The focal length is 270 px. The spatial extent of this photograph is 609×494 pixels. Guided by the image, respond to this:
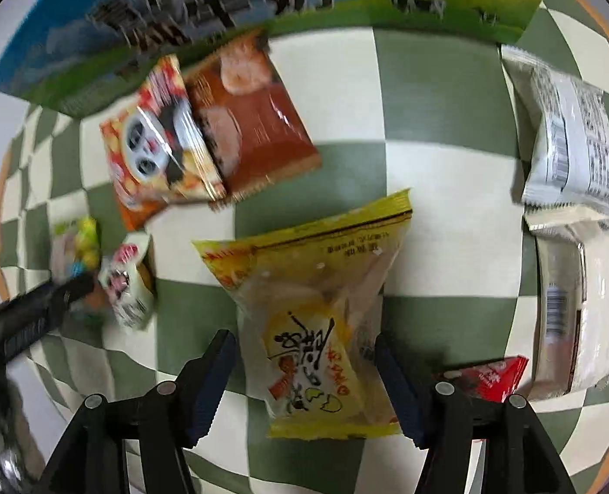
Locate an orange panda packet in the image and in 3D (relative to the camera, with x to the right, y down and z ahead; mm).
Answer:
(154, 145), at (-74, -52, 113)

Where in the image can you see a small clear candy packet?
[86,247]

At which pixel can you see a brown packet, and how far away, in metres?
(254,123), 0.117 metres

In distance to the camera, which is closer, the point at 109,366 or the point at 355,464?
the point at 355,464

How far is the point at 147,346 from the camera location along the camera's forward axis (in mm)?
154

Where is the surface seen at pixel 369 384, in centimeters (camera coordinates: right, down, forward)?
(3.0, 6.3, 11.0)

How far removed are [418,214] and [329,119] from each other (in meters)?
0.06

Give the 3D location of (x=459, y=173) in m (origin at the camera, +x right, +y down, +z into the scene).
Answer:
(0.068, -0.034, 0.102)

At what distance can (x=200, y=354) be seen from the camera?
0.14 metres

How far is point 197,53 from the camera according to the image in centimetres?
12.3

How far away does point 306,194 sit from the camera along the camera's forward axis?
118 mm

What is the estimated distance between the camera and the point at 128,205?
13.3 centimetres

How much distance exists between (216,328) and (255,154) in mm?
94

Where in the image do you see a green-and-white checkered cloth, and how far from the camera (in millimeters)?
[350, 101], 110 millimeters

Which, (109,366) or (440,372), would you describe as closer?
(440,372)

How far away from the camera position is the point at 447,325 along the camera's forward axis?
0.11 metres

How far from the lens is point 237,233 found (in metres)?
0.13

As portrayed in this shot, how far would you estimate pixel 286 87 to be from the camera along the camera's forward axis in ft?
0.38

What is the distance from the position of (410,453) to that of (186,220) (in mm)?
183

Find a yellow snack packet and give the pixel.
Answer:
(319,318)

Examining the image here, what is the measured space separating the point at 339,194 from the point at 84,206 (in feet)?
0.62

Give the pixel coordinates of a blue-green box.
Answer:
(220, 23)

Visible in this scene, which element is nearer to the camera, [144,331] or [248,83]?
[248,83]
